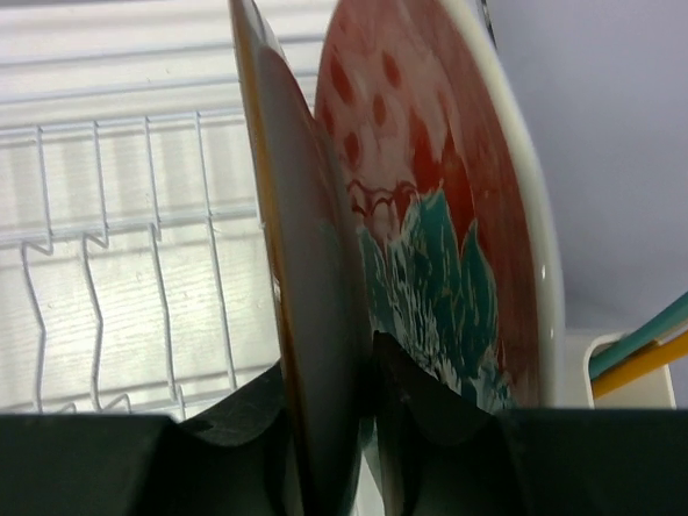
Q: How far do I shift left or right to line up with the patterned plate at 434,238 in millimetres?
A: 29 to the right
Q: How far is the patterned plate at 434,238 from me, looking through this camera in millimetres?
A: 153
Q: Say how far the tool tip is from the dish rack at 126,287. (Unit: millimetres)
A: 192
